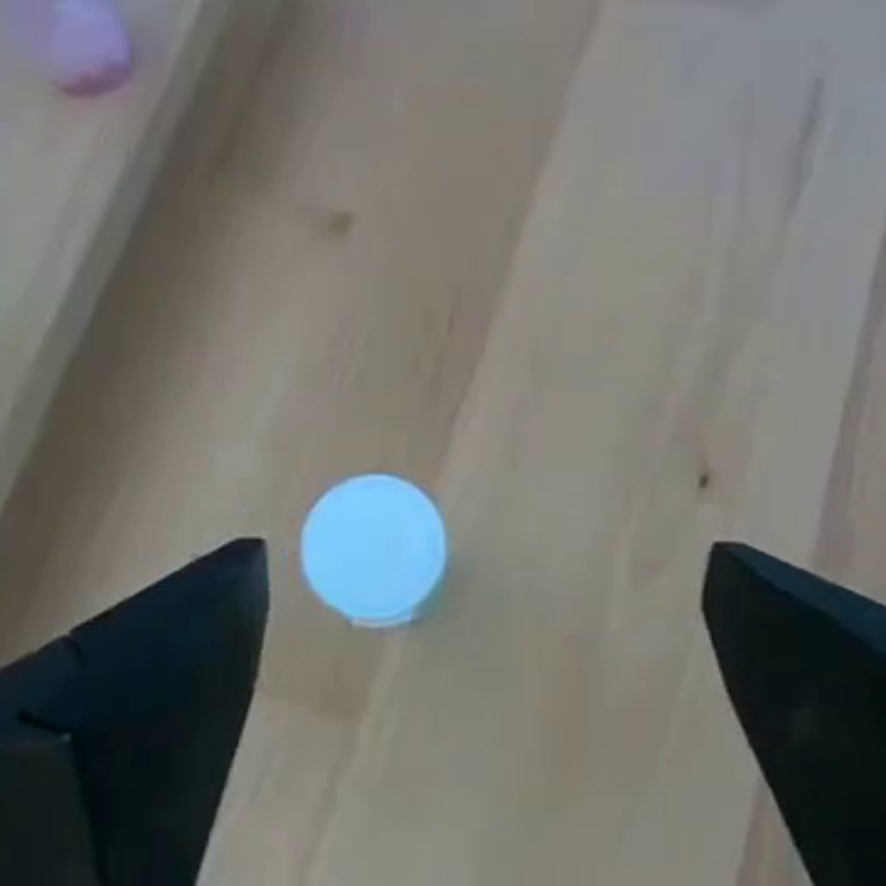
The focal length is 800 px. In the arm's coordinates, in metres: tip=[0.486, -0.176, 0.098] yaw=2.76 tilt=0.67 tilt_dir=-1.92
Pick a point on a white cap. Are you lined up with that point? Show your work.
White cap: pixel (375, 550)
Where the gripper would land, going straight down: (466, 644)
Error right in the picture ≈ -0.018 m
Error up in the picture ≈ 0.012 m
Picture right, in the arm's axes = (cos(yaw), sin(yaw)) = (cos(2.76), sin(2.76)) = (-0.928, 0.372)
Picture up, in the arm's axes = (-sin(yaw), cos(yaw)) = (-0.372, -0.928)
Move = error right * picture right + error up * picture up = -0.018 * (-0.928, 0.372) + 0.012 * (-0.372, -0.928) = (0.012, -0.018) m
Target = tip + move = (0.486, -0.176) + (0.012, -0.018) = (0.498, -0.194) m
Distance to move = sqrt(0.012^2 + (-0.018)^2) = 0.022 m
Lined up (within 0.02 m)? 0.022 >= 0.02, so no
